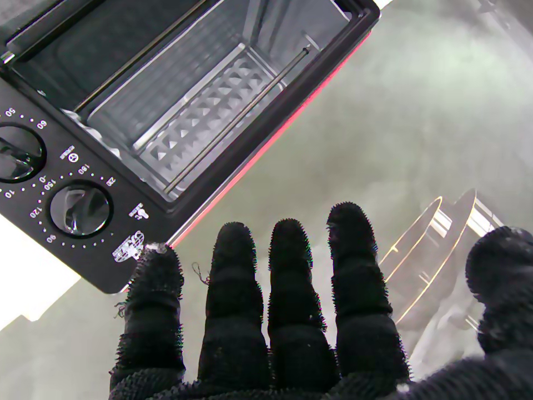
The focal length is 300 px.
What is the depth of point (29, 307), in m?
0.50
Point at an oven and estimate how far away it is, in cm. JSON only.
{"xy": [182, 105], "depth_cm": 40.2}
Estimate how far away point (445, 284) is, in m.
0.74
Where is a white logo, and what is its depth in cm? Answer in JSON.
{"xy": [127, 245], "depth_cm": 21.2}
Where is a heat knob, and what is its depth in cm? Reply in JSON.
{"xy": [81, 209], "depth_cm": 20.5}
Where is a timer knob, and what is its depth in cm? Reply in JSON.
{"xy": [9, 152], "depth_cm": 19.3}
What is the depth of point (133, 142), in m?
0.38
